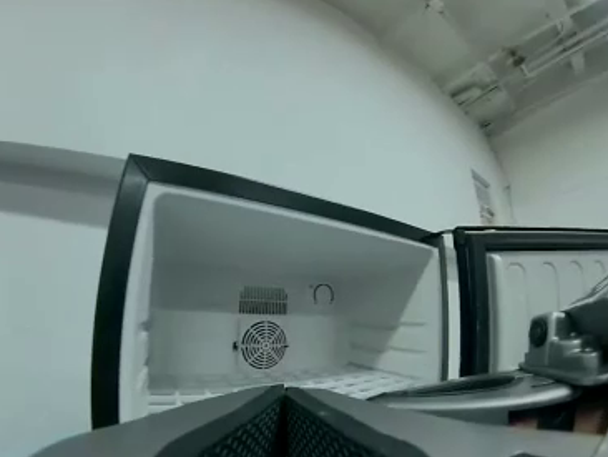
### More than 5 centimeters wide: is that true of the round fan? (yes/no)
yes

### Checking: how far is the round fan from my camera right now? (Unit: centimetres) Number only.
39.5

